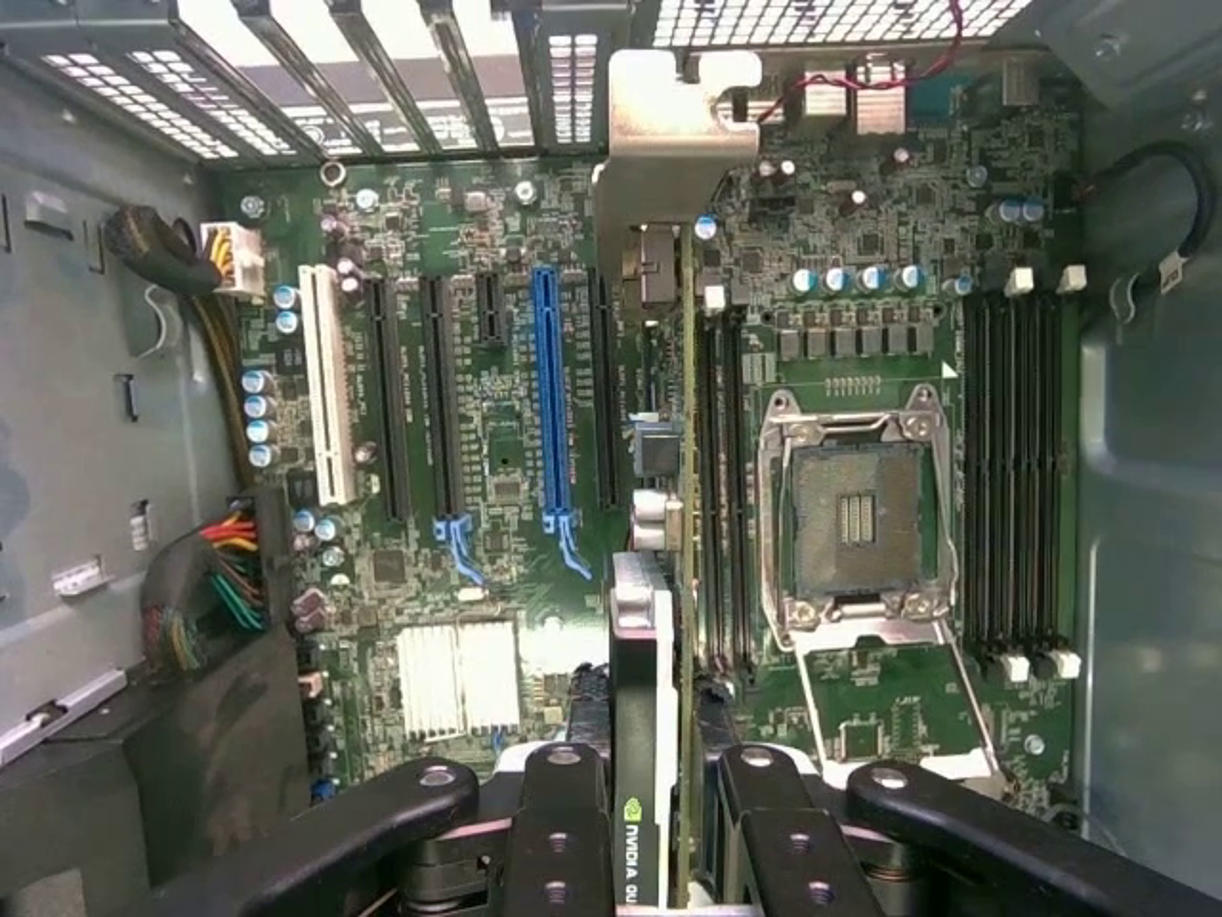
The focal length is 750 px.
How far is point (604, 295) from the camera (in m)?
0.279
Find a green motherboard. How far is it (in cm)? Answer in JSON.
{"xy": [480, 440], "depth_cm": 28.5}
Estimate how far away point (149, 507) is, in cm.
23.0
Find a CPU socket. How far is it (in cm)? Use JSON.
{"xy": [860, 505], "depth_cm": 29.3}
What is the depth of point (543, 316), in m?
0.272
